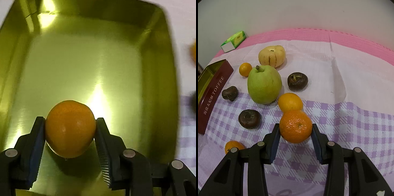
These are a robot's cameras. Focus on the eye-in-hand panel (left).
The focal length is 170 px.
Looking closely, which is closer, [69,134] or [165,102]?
[69,134]

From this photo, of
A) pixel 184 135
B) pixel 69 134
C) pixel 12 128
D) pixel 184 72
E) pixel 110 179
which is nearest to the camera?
pixel 110 179

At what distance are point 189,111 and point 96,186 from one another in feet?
0.467

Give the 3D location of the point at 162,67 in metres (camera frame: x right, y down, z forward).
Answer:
(0.074, -0.031, 0.175)

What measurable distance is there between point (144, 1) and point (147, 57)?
0.225ft

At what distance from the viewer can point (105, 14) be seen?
193 mm

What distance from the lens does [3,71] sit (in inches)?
6.00

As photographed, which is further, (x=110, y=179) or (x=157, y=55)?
(x=157, y=55)

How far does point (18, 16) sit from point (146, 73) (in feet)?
0.546

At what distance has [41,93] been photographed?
170 millimetres

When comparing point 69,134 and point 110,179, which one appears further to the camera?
point 69,134

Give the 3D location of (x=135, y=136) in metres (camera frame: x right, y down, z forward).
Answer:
(0.041, 0.042, 0.175)

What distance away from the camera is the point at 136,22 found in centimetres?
19.9

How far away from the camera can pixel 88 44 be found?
19.1 cm

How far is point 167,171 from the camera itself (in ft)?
0.258

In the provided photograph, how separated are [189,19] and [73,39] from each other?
0.205 m

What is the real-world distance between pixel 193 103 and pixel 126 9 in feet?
0.467

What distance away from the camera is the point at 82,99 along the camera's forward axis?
17.5 cm

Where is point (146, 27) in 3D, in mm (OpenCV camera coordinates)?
(69, -91, 202)

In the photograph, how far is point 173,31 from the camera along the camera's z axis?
0.218m

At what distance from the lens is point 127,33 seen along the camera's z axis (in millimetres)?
203

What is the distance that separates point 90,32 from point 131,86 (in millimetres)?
83

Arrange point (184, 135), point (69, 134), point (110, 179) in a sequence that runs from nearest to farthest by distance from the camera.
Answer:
point (110, 179), point (69, 134), point (184, 135)
